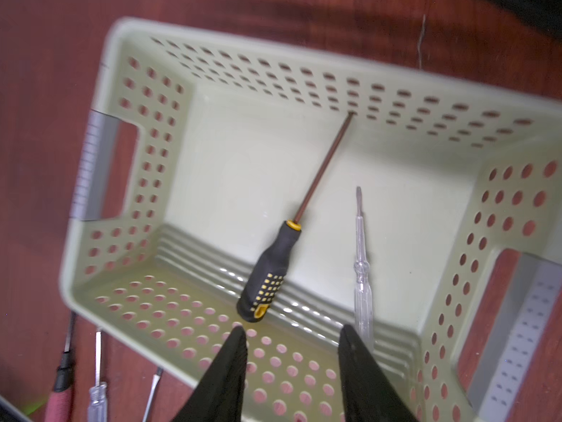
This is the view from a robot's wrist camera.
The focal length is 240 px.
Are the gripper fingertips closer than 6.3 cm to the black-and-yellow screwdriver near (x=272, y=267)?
No
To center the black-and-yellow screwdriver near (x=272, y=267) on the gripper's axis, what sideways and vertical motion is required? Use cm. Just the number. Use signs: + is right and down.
-2.3, 5.0
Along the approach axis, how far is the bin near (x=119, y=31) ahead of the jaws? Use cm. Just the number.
14.4
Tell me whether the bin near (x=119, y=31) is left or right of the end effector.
left
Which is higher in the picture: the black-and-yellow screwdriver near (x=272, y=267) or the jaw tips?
The black-and-yellow screwdriver near (x=272, y=267)
